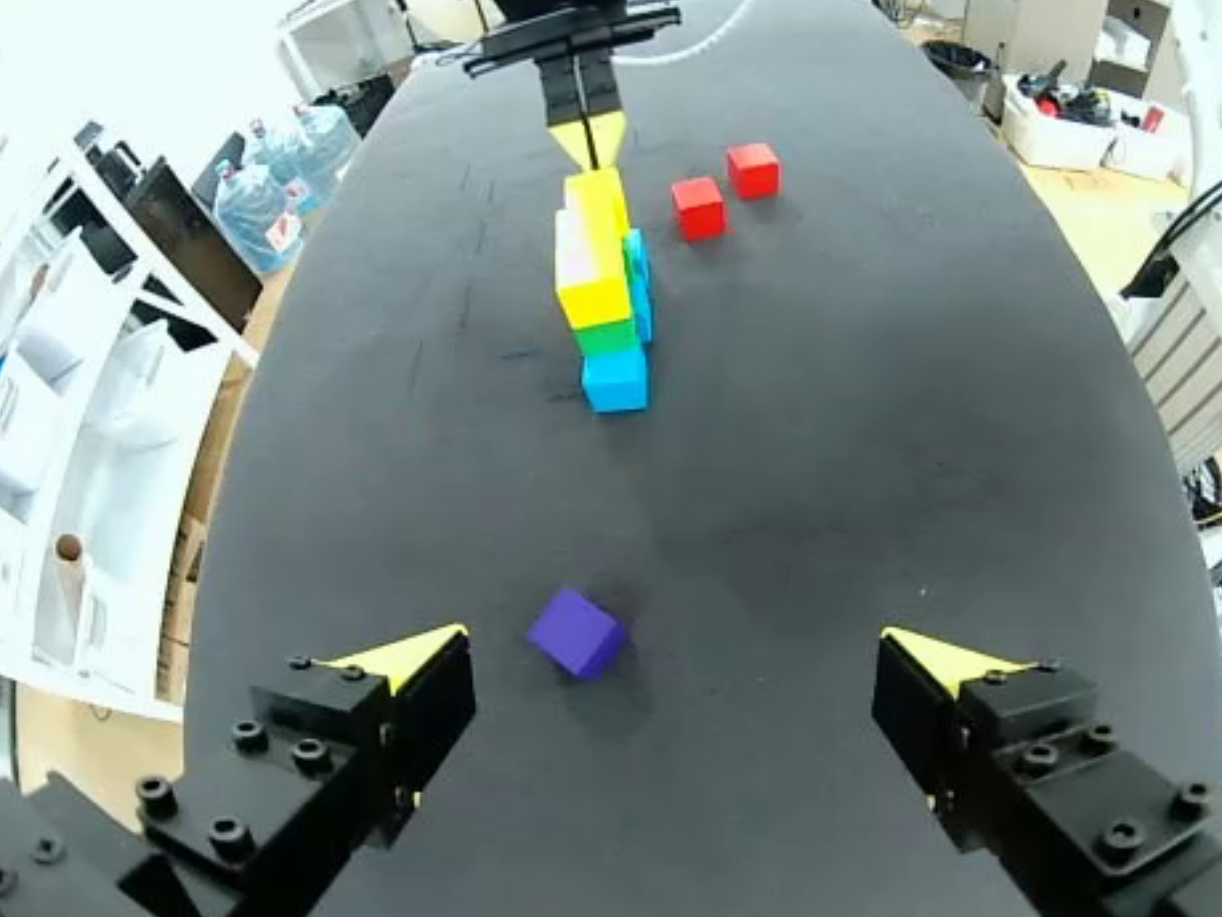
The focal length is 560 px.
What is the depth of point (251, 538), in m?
0.31
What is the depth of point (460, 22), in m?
1.64
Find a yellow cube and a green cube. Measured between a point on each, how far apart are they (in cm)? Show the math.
Yellow cube: at (588, 267), depth ≈ 25.6 cm
Green cube: at (607, 338), depth ≈ 28.5 cm
Gap in the image plane ≈ 3.1 cm
Depth gap = 28.5 - 25.6 = 2.9 cm
Straight-line distance = sqrt(gap in the image plane^2 + depth gap^2) = sqrt(3.1^2 + 2.9^2) = 4.2 cm
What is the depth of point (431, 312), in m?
0.38
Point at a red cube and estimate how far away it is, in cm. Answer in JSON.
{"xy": [702, 213], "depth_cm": 36.0}
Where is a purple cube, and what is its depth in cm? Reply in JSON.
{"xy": [577, 633], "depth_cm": 23.6}
